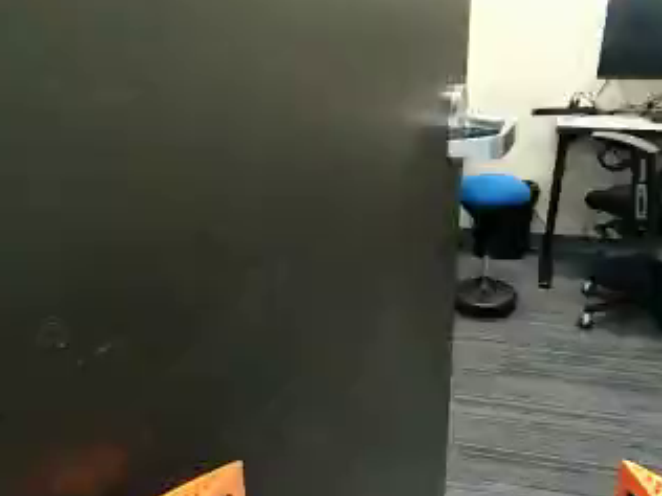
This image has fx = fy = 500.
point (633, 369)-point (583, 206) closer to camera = Point (633, 369).
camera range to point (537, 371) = 1.80 metres.
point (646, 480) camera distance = 0.14 metres.
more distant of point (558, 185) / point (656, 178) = Point (558, 185).
